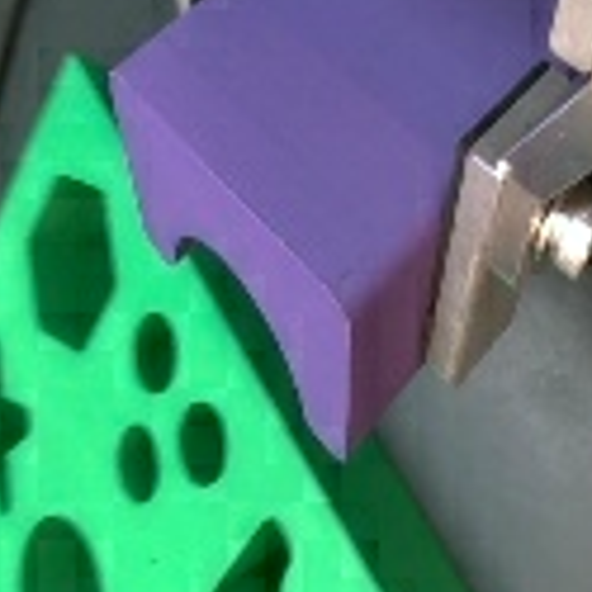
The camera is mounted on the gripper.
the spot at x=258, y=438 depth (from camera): 9in
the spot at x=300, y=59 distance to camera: 5in
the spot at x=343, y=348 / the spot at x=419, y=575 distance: 5in
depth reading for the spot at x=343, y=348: 5in
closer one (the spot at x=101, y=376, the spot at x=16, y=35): The spot at x=101, y=376
